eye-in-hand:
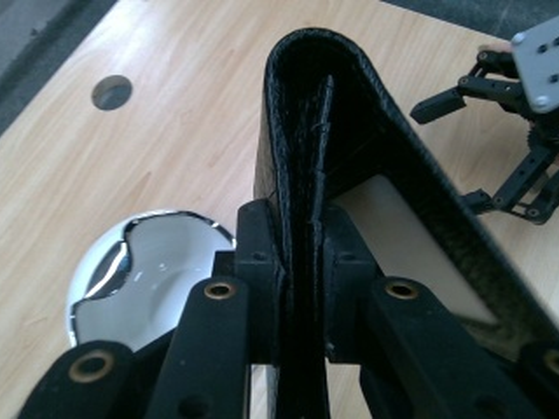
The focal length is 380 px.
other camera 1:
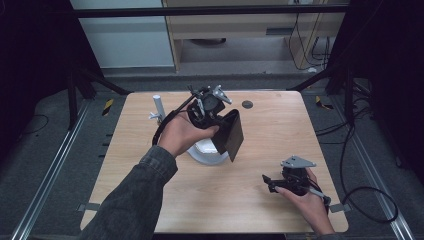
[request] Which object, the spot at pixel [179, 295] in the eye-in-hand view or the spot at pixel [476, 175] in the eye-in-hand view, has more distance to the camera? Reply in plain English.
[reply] The spot at pixel [476, 175] in the eye-in-hand view is farther.
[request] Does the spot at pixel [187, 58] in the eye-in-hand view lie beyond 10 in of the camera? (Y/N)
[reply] Y
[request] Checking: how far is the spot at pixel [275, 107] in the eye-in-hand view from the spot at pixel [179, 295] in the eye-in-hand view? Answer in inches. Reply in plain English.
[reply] The distance is about 10.2 in.
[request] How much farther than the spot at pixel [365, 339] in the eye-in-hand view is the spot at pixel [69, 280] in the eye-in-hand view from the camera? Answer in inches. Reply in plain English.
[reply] About 10.7 in further away.
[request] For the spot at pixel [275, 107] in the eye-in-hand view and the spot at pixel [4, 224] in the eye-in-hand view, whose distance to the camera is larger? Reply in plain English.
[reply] It's the spot at pixel [4, 224] in the eye-in-hand view.
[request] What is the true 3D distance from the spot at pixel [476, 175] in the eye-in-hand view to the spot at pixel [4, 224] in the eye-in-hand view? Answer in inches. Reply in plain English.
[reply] Roughly 18.7 in.
